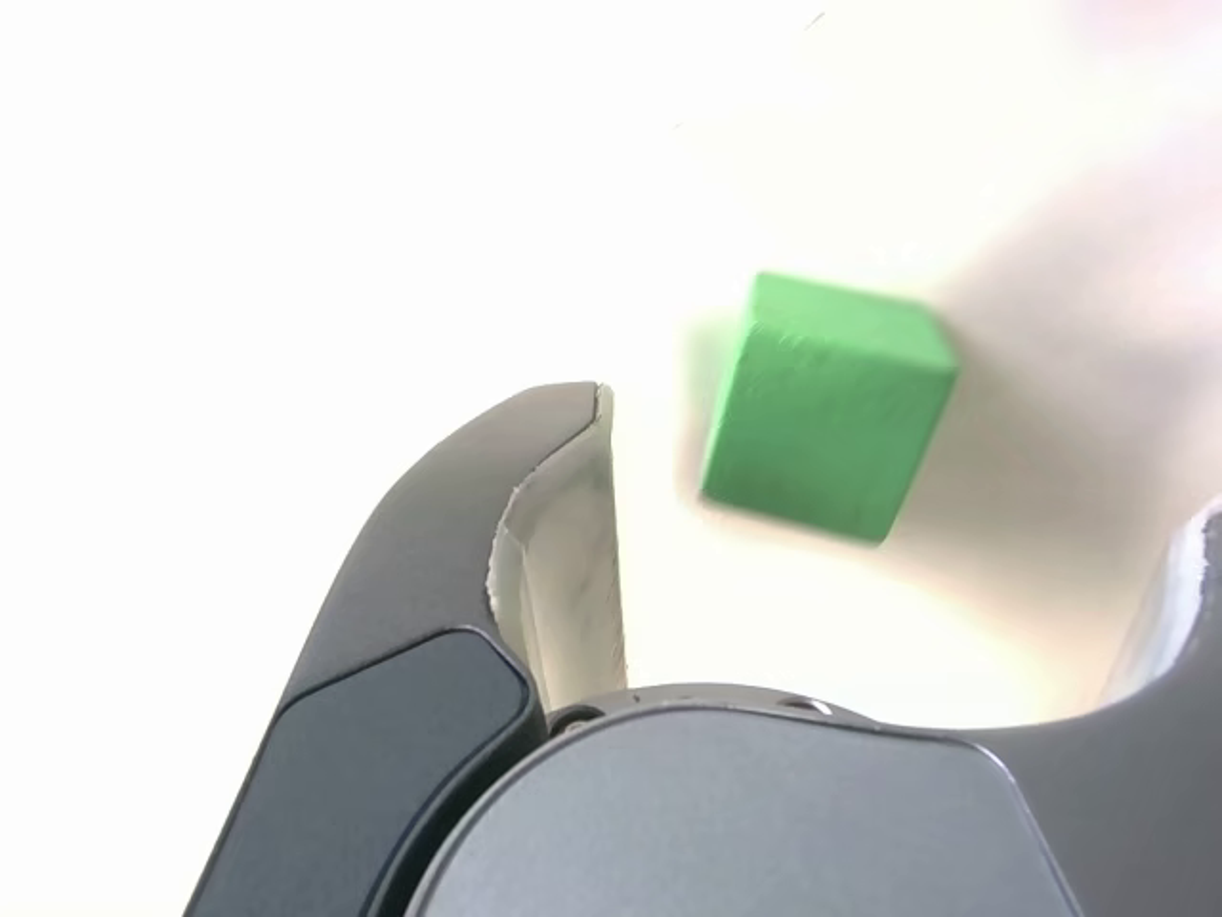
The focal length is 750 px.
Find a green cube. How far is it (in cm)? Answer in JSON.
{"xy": [831, 411], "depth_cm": 14.3}
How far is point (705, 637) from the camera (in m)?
0.224
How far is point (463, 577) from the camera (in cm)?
7.8
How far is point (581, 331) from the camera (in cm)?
18.6
